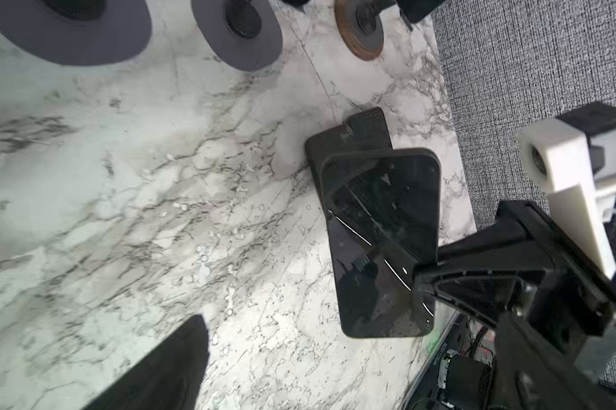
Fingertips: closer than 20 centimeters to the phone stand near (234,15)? nope
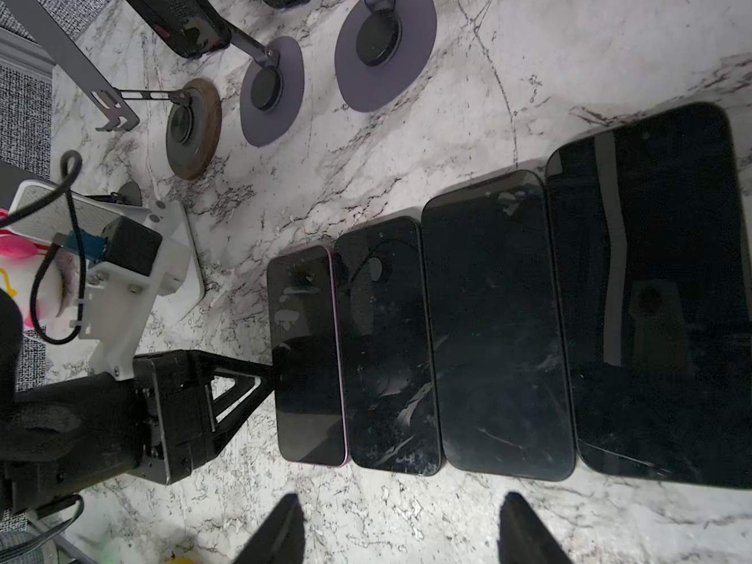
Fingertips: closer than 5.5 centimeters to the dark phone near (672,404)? nope
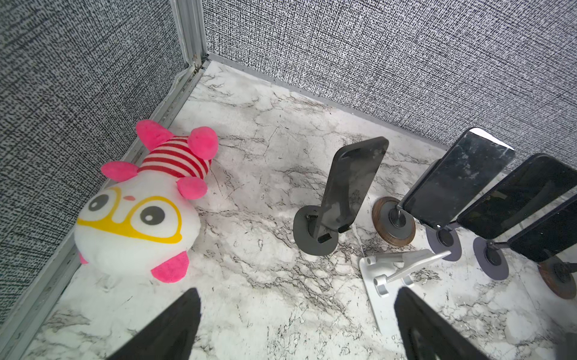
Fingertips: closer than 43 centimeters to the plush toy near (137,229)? yep
